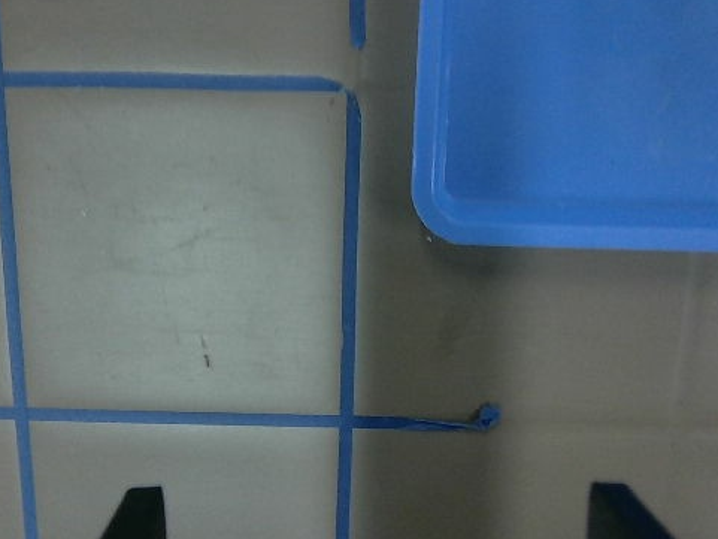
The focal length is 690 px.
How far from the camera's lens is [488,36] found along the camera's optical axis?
0.450 meters

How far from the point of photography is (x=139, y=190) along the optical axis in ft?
1.527

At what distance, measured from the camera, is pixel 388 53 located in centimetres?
45.0

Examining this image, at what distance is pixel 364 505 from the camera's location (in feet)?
1.733

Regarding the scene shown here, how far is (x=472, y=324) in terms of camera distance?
497mm

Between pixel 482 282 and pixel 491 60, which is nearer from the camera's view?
pixel 491 60

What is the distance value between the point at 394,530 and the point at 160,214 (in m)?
0.294

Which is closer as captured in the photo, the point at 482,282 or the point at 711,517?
the point at 482,282

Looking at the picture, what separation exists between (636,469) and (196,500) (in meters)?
0.329

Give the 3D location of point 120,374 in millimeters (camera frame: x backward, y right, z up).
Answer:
(-496, -173, -76)

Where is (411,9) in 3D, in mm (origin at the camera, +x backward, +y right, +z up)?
(-444, 34, 168)

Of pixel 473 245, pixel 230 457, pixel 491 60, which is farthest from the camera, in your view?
pixel 230 457

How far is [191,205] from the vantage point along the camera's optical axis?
1.540 feet

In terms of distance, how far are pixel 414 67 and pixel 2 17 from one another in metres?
0.271

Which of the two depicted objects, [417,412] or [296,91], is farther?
[417,412]

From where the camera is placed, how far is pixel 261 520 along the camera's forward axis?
0.528 meters

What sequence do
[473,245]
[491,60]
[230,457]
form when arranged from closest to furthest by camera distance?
1. [491,60]
2. [473,245]
3. [230,457]

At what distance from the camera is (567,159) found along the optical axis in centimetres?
47.1

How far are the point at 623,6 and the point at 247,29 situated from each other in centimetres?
24.3

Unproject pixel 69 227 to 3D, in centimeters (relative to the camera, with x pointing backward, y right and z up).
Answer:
(-47.0, -20.0, 2.9)

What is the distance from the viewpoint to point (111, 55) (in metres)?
0.444

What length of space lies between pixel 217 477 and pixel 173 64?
0.980ft

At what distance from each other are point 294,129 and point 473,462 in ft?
0.906
